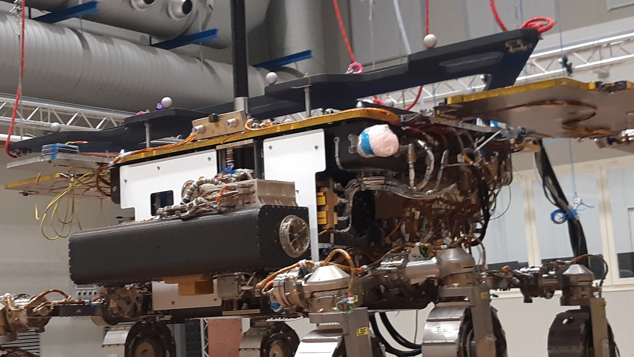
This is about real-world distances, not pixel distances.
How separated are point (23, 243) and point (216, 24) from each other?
3760mm

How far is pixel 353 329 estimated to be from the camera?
3825mm

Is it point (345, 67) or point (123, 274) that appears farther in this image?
point (345, 67)

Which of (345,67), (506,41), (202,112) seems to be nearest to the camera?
(506,41)

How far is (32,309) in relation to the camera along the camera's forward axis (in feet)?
16.2

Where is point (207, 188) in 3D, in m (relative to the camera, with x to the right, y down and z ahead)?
(-0.46, 0.04, 4.32)

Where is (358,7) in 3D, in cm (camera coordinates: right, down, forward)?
(61, -251, 1520)

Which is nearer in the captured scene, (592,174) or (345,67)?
(592,174)

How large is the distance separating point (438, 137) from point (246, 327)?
2367mm

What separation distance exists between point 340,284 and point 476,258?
146 cm

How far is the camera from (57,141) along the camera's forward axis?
5.68 meters

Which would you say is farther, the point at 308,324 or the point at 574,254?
the point at 308,324

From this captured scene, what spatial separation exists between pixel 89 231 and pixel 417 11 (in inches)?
403

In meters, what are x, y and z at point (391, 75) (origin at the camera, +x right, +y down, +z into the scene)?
(0.34, -0.47, 4.75)

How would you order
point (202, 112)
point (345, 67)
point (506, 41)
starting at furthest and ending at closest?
point (345, 67)
point (202, 112)
point (506, 41)

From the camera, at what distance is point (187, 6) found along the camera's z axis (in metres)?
12.6

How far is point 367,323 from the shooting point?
12.8 feet

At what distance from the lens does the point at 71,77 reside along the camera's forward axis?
446 inches

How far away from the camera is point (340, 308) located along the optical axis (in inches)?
152

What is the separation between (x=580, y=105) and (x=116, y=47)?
824 centimetres

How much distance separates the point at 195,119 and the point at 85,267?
0.97 meters

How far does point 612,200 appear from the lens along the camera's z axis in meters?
12.0

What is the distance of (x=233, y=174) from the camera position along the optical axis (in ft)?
14.4
